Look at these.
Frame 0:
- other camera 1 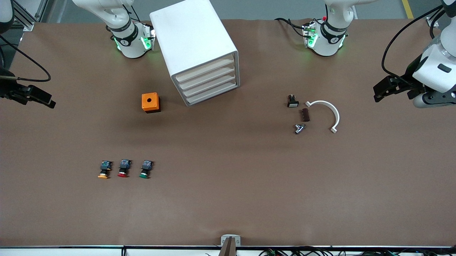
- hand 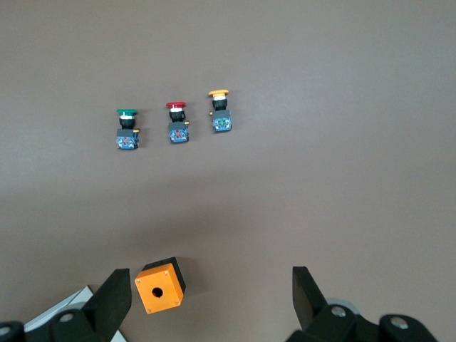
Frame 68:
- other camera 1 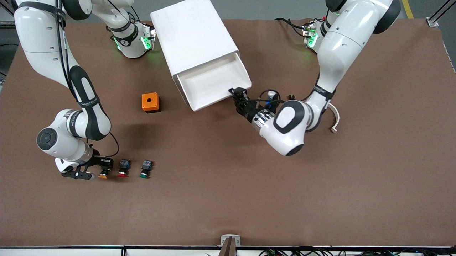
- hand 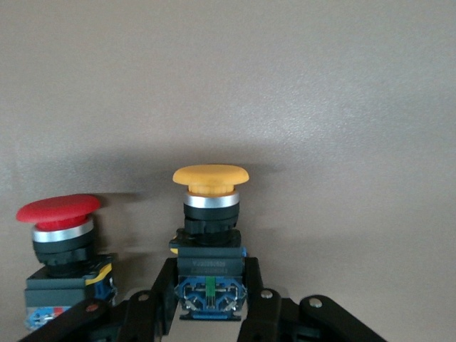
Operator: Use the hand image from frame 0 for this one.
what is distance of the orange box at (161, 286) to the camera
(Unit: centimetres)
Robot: 54.0
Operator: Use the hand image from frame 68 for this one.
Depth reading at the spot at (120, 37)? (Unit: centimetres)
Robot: 15.7
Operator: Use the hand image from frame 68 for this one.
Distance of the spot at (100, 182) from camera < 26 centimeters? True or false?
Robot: true
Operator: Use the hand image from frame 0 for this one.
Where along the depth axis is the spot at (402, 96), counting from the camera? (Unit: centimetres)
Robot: 53.7
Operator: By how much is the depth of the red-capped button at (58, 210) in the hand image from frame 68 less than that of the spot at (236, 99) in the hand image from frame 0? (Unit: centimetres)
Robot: 41.1
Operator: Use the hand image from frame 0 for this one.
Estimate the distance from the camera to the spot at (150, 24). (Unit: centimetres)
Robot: 53.5
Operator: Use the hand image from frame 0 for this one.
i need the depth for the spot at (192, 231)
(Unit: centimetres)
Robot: 58.9
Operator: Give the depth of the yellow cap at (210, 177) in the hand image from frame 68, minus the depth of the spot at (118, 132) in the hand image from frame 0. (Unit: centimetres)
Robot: -40.2
